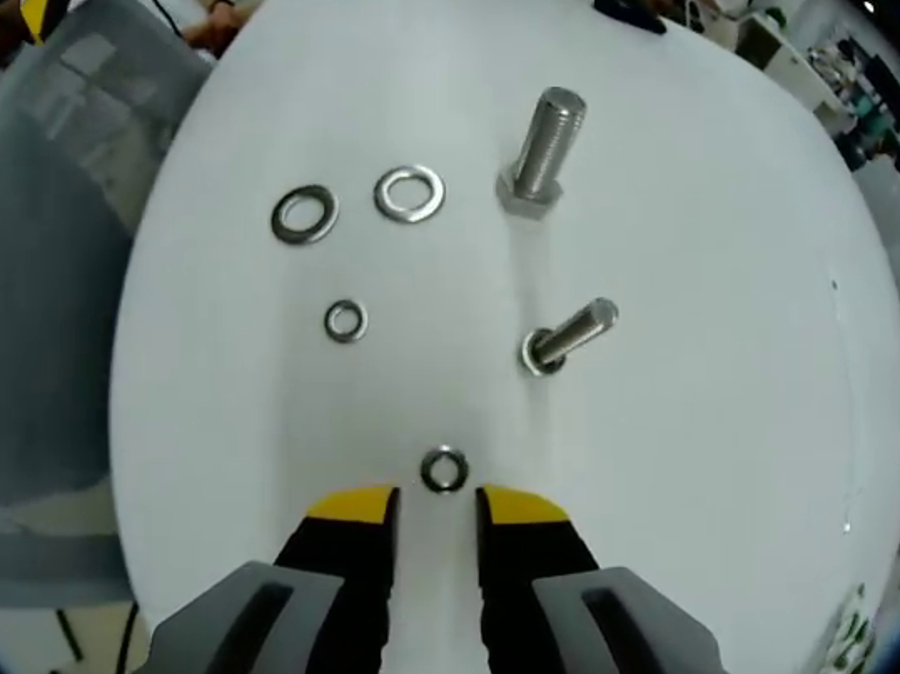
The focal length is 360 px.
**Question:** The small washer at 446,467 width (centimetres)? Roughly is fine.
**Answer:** 2 centimetres

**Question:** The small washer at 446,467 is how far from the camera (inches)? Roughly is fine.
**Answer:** 5 inches

